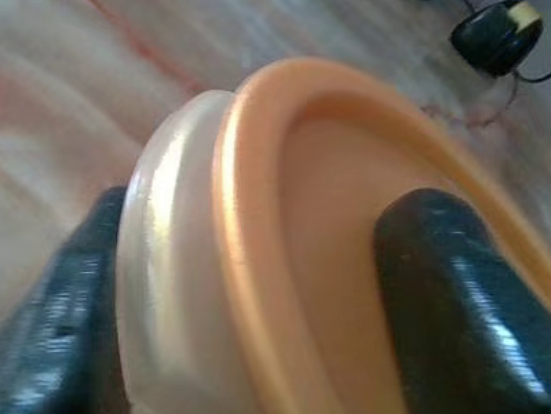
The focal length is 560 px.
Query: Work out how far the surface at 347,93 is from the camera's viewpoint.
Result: It's about 12.0 centimeters away.
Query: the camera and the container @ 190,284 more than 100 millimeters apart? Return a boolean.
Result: false
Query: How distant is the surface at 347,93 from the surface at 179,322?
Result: About 7.1 centimeters, straight-line.
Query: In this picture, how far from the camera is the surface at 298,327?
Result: Estimated at 6.4 centimeters.
